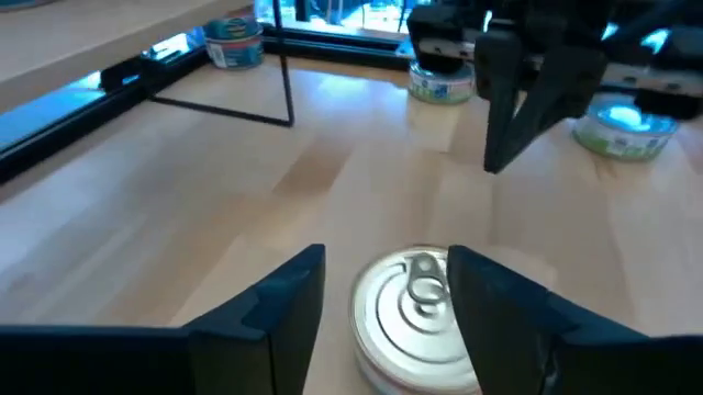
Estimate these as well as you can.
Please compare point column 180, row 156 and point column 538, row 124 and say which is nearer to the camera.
point column 538, row 124
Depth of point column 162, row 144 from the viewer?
14.7 inches
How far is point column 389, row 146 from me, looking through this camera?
14.5 inches
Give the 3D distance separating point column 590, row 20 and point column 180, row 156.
13.8 inches
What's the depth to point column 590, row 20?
7.8 inches
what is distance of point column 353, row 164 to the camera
13.6 inches
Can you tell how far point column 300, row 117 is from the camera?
16.3 inches
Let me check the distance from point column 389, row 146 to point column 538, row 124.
7.1 inches
